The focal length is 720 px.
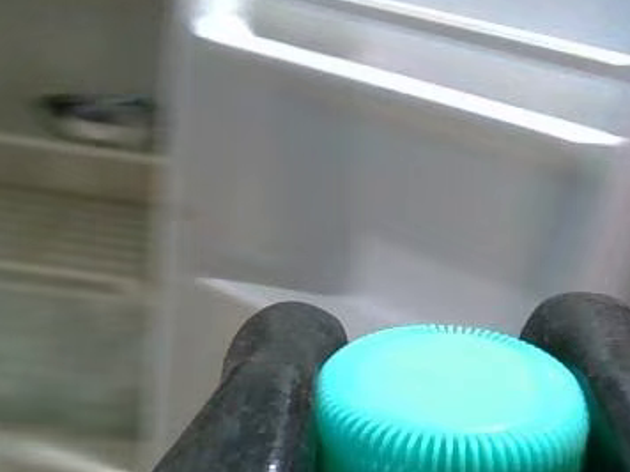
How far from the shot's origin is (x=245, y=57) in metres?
0.566

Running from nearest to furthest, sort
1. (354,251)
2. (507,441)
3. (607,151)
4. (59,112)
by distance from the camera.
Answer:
(507,441) → (607,151) → (354,251) → (59,112)

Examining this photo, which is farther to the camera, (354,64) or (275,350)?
(354,64)

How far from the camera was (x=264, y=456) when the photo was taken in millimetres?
64

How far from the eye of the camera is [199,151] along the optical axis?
60.9cm

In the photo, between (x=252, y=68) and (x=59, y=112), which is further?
(x=59, y=112)

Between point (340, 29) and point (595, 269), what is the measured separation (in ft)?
0.805

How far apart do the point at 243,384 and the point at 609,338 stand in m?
0.042

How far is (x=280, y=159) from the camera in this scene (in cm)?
62.6

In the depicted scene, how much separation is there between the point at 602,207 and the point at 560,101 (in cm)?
7.4

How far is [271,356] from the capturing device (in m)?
0.081

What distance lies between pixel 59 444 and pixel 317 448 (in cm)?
99.1

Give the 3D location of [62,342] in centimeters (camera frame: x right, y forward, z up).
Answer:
(-32.1, 92.8, -13.7)

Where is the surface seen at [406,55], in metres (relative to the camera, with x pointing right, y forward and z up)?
(0.062, 0.497, 0.123)

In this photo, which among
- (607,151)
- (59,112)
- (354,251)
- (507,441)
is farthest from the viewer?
(59,112)

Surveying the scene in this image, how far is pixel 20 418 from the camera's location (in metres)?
0.972

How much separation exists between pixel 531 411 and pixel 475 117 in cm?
41.7

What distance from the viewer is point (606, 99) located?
42.9 cm

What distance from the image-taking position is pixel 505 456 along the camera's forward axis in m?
0.064

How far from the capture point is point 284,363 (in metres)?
0.079

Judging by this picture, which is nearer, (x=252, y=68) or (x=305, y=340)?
(x=305, y=340)

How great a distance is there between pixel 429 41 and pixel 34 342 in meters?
0.674

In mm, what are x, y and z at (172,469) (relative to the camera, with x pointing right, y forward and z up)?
(-13, 64, -21)
